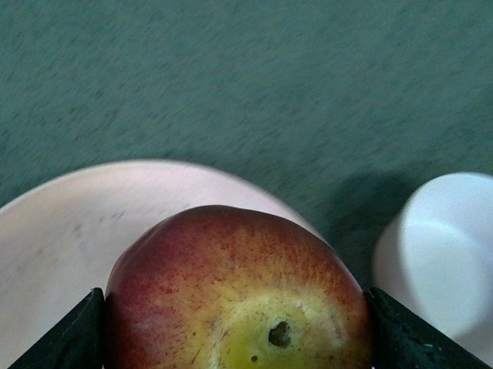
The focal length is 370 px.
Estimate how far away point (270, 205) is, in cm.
20.9
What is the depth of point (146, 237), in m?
0.102
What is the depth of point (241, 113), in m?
0.268
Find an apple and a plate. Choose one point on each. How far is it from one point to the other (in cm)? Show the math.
Apple: pixel (240, 334), depth ≈ 8.0 cm
Plate: pixel (24, 268), depth ≈ 19.0 cm
Difference across the image ≈ 10.0 cm
Depth difference = 19.0 − 8.0 = 11.0 cm
Distance = √(difference across the image² + depth difference²) = √(10.0² + 11.0²) = 14.9 cm
